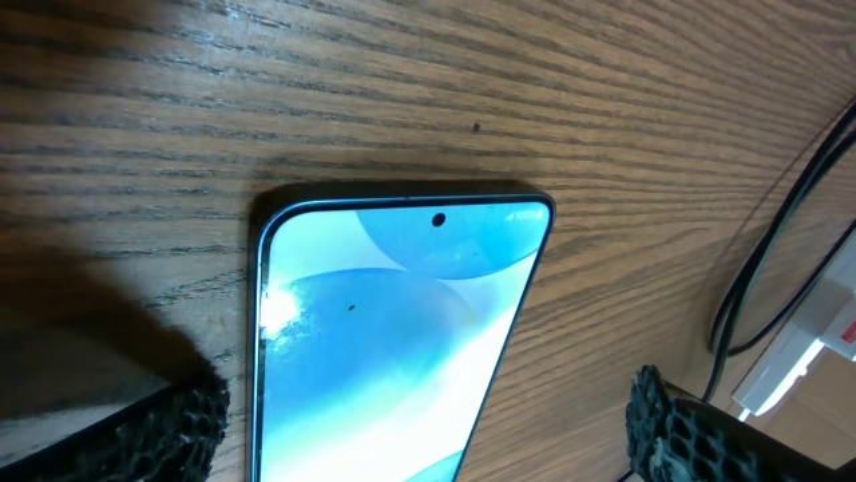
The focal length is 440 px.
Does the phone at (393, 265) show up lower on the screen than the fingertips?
No.
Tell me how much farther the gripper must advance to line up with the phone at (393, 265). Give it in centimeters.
Estimated 1.2 cm.
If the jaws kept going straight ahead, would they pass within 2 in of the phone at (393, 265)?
yes
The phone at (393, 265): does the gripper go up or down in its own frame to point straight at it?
Shift up.
